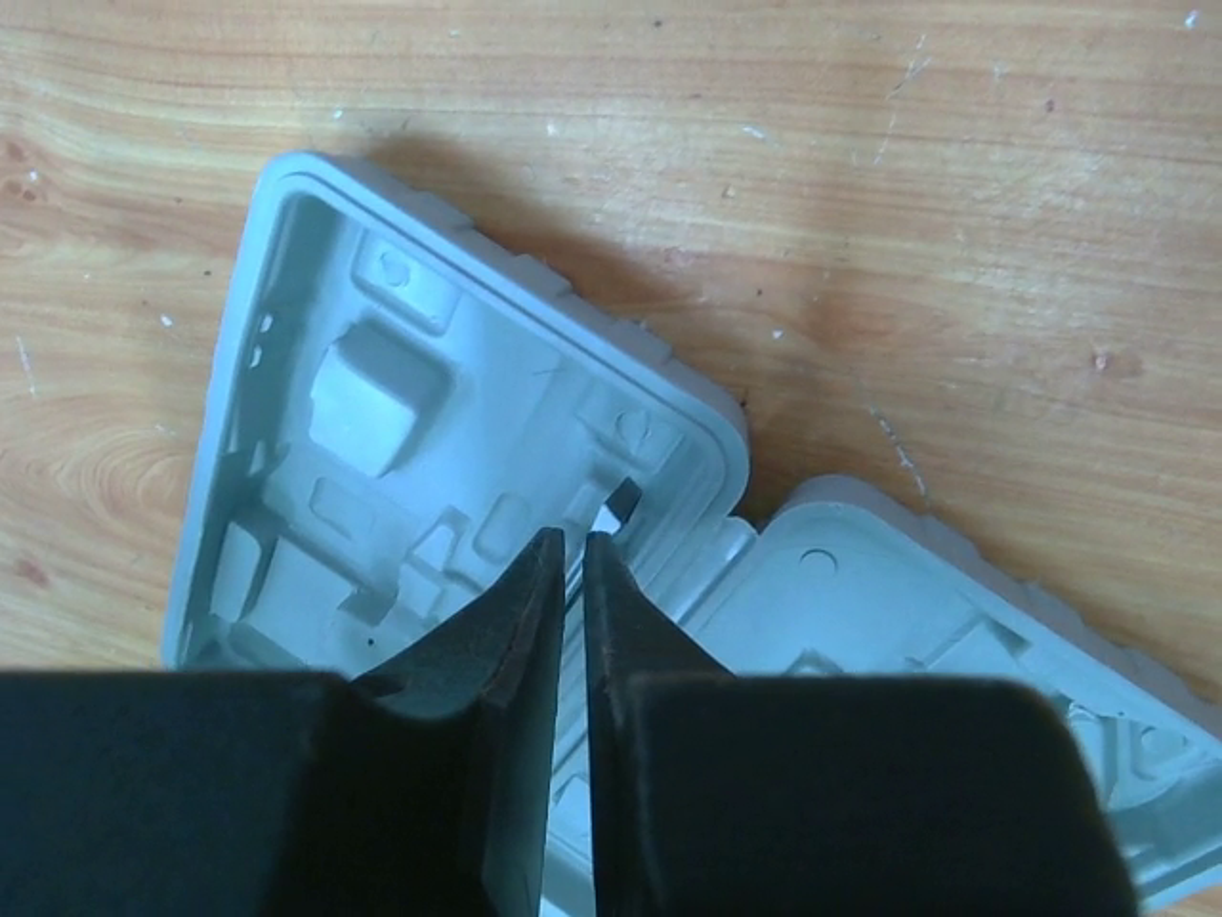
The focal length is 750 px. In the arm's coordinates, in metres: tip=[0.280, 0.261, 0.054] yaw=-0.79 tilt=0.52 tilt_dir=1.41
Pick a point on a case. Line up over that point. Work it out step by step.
Case: at (422, 402)
Going straight down, the gripper lands at: (622, 479)
Error right in the picture ≈ -0.050 m
Error up in the picture ≈ 0.015 m
Picture right, in the arm's axes = (cos(yaw), sin(yaw)) = (cos(-0.79), sin(-0.79)) = (0.704, -0.710)
Picture up, in the arm's axes = (-sin(yaw), cos(yaw)) = (0.710, 0.704)
Move = error right × picture right + error up × picture up = -0.050 × (0.704, -0.710) + 0.015 × (0.710, 0.704) = (-0.025, 0.046) m
Target = tip + move = (0.280, 0.261) + (-0.025, 0.046) = (0.255, 0.307) m
Distance to move = √((-0.025)² + 0.046²) = 0.052 m
Lined up before the move (within 0.02 m)? 0.052 ≥ 0.02, so no
